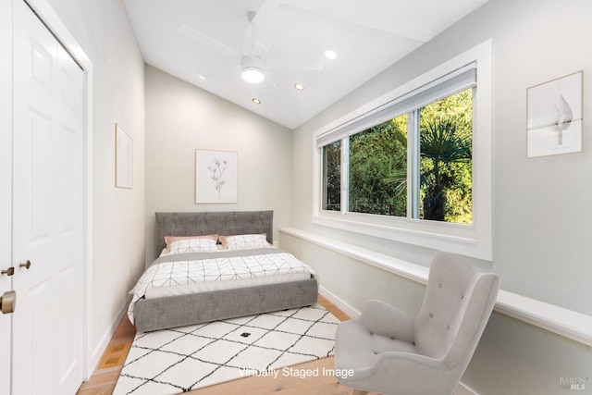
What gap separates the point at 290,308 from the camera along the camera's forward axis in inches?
118

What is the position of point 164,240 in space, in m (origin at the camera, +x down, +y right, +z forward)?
(0.64, -1.99, 4.07)

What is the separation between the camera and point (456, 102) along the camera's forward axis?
2.02 m

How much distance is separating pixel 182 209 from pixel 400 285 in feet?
11.2

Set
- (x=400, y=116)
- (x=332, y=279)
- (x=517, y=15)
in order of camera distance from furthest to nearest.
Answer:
1. (x=332, y=279)
2. (x=400, y=116)
3. (x=517, y=15)

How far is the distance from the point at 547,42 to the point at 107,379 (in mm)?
3365

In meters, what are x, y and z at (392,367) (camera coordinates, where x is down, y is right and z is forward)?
(0.81, 0.46, 1.29)

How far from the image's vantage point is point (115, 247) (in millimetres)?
2475

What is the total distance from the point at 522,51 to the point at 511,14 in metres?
0.25

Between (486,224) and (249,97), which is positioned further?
(249,97)

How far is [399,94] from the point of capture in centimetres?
239

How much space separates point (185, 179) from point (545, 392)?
4392mm

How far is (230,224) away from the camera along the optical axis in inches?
175

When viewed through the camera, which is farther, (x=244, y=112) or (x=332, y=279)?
(x=244, y=112)

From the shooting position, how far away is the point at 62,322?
1.52 meters

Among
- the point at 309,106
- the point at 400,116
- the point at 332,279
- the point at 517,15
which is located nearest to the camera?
the point at 517,15

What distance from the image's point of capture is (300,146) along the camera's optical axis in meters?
4.58

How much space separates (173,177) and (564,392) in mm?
4515

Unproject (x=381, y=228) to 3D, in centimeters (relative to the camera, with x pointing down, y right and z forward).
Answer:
(29, 82, 260)

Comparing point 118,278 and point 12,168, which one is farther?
point 118,278

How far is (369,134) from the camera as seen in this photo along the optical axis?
3.04 meters

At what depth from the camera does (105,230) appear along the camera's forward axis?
2.21 m

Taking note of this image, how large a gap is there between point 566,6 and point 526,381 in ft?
6.18
